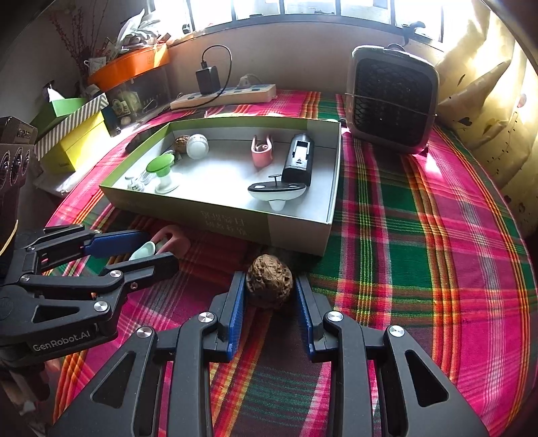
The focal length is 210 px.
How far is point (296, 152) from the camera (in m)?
0.186
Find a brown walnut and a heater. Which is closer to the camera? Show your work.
Brown walnut: at (269, 286), depth: about 10.1 cm
Heater: at (392, 97), depth: about 17.1 cm
Depths: 10.1 < 17.1
Closer to the camera: brown walnut
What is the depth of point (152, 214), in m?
0.173
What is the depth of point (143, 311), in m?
0.121
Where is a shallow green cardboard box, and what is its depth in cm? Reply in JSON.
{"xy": [296, 229], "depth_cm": 12.3}
